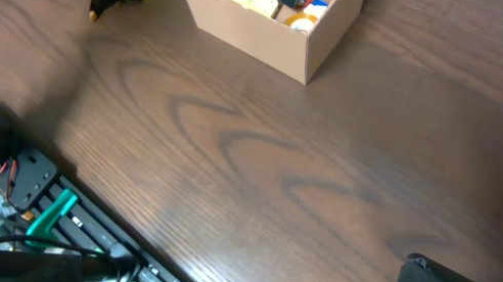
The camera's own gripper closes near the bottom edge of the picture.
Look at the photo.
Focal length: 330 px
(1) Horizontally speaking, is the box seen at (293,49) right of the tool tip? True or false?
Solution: True.
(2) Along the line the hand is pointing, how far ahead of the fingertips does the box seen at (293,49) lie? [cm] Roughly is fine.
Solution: 34 cm ahead.
